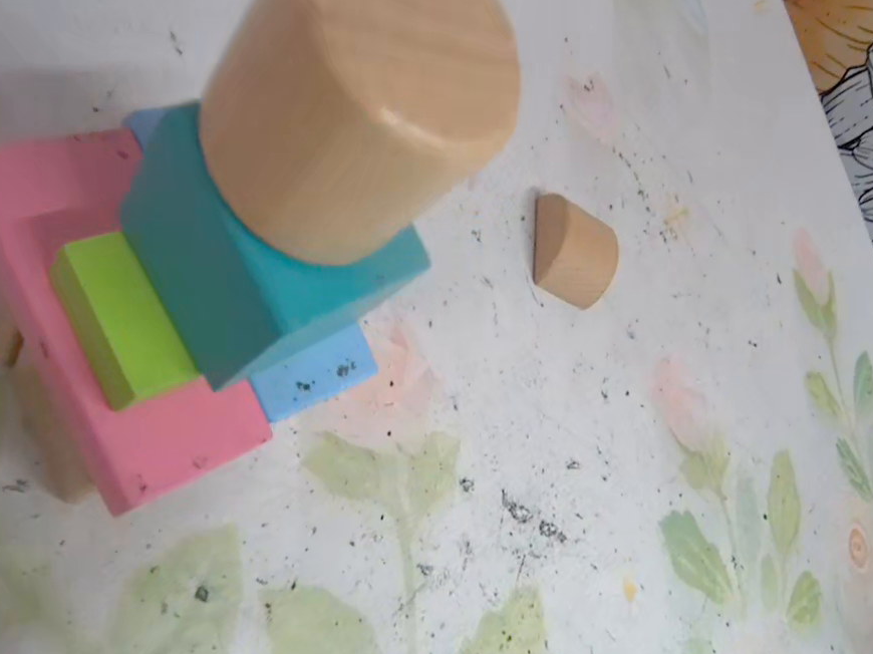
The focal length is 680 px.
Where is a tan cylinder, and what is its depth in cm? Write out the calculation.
Pixel: (359, 103)
Opposite edges: (244, 20), (493, 156)
Apparent span = √((493 - 244)² + (156 - 20)²) = 284 px
Actual span ≈ 2.9 cm
Distance from the camera = focal length × actual span / apparent span = 680 × 2.9 / 284 = 6.9 cm
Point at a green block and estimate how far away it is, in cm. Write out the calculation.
Pixel: (138, 358)
Opposite edges: (78, 338), (158, 298)
Apparent span = √((158 - 78)² + (338 - 298)²) = 89 px
Actual span ≈ 1.4 cm
Distance from the camera = focal length × actual span / apparent span = 680 × 1.4 / 89 = 10.7 cm
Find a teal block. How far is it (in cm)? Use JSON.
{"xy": [259, 304], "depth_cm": 8.9}
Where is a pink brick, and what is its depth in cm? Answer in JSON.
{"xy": [38, 192], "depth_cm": 11.3}
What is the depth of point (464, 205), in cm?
24.0
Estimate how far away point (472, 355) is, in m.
0.227
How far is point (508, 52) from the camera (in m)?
0.079
